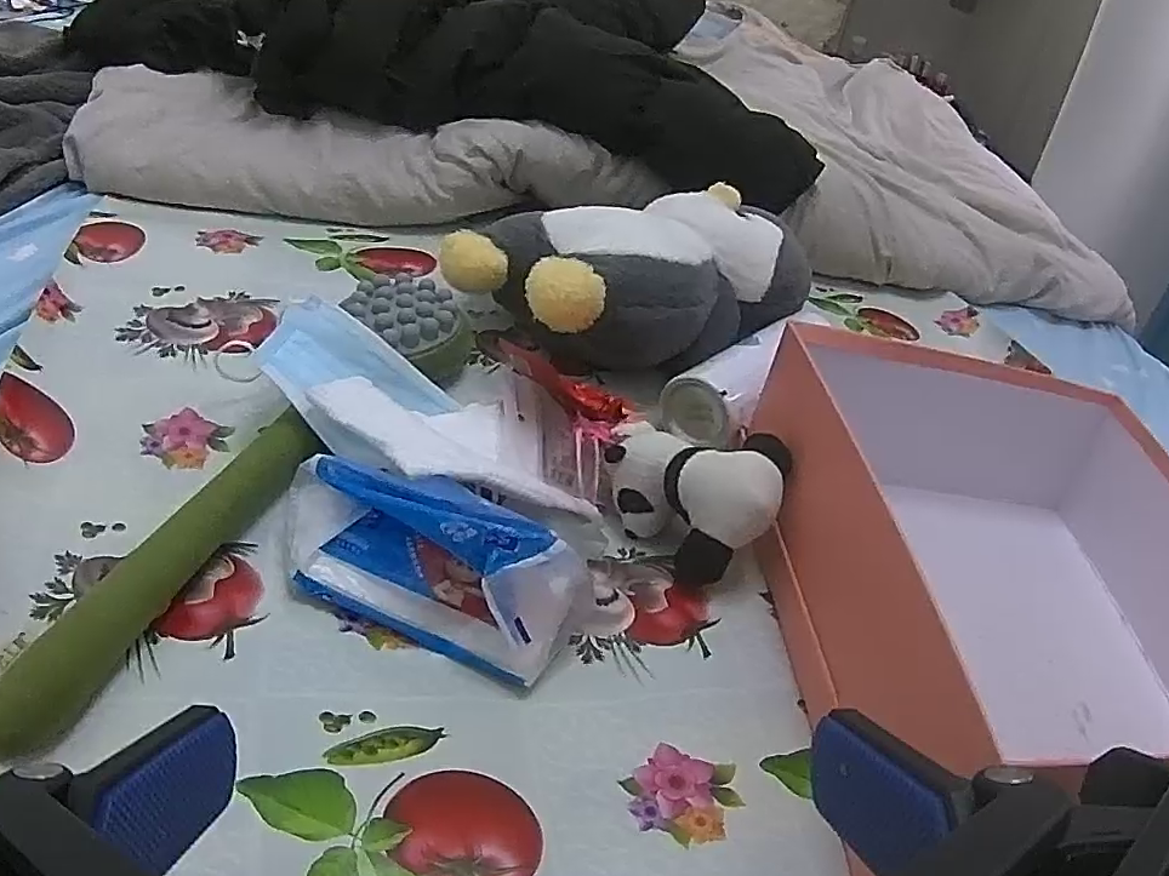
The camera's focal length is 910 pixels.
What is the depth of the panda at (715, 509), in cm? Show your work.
True span ≈ 10.3 cm
Edges: (613, 500), (776, 515)
Span in pixels = √((776 − 613)² + (515 − 500)²) = 164 px
Depth = focal length × true span / span in pixels = 910 × 10.3 / 164 = 57.2 cm
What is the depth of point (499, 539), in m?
0.461
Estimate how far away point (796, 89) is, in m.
1.193
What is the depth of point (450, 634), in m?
0.470
